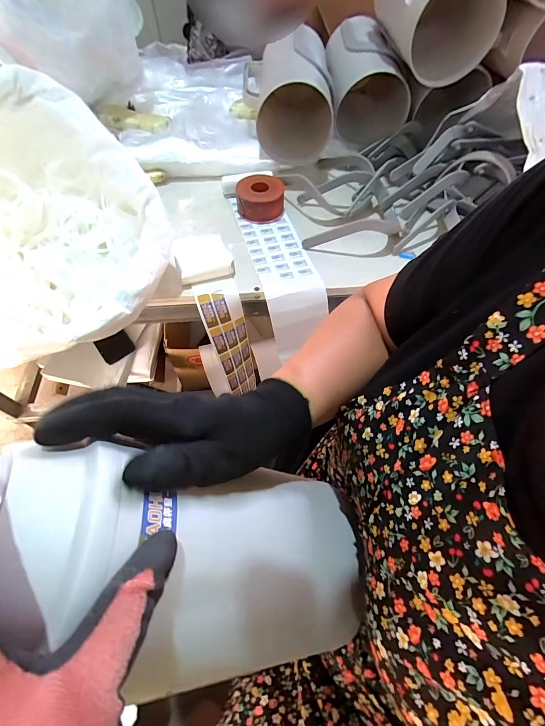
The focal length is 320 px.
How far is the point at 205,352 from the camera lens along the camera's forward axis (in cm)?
81.3

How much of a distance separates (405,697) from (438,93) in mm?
926

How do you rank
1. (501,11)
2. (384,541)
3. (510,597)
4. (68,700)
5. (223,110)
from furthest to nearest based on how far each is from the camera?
(223,110)
(501,11)
(384,541)
(510,597)
(68,700)

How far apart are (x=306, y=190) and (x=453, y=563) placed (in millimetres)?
705

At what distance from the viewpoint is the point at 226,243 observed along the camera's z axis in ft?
2.052

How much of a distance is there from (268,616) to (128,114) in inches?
42.74

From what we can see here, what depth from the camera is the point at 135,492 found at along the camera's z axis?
0.564 feet

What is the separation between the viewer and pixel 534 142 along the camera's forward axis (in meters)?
0.516

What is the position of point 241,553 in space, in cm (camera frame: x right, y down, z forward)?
(-2.0, 12.1, 20.7)

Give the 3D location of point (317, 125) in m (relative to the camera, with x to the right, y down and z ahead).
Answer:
(0.110, -0.589, 0.804)

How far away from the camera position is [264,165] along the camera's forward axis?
76.4 cm

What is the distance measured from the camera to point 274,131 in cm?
75.8

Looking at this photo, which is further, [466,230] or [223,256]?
[223,256]

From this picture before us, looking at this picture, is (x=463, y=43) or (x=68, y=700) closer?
(x=68, y=700)

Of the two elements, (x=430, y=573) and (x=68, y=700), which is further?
(x=430, y=573)

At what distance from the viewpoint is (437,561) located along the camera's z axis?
0.185 metres

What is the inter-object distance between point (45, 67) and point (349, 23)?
0.649 metres

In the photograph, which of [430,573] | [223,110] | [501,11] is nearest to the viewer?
[430,573]

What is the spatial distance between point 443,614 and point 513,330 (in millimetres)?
161

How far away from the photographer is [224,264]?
577 millimetres

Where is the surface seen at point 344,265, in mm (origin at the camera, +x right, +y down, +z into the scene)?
(141, -191, 638)

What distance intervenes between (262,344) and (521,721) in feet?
2.350

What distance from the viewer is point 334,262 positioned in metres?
0.638
